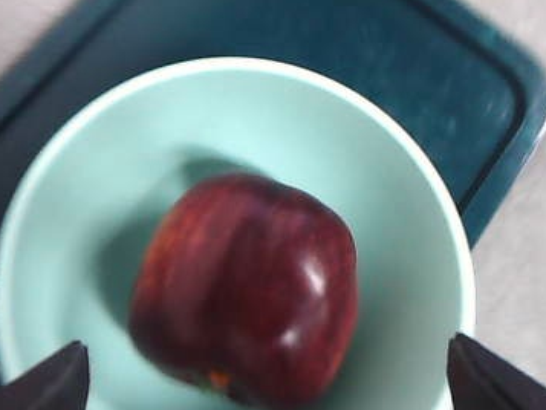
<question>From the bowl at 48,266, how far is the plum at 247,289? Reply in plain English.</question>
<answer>Best guess: 5.6cm.</answer>
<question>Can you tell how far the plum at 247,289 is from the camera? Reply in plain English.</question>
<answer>It's roughly 18.6cm from the lens.</answer>
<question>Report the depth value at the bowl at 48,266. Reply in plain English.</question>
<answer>The depth is 19.3cm.</answer>
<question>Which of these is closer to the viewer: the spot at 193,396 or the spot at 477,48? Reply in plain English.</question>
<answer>The spot at 193,396 is nearer the lens.</answer>
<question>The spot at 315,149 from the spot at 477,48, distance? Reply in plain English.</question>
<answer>They're about 9.5cm apart.</answer>
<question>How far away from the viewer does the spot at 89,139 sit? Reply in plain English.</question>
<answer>18.8cm from the camera.</answer>
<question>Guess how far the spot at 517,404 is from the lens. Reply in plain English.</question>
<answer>9.5cm from the camera.</answer>
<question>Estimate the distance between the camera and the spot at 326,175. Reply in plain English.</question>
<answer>22.5cm, roughly.</answer>
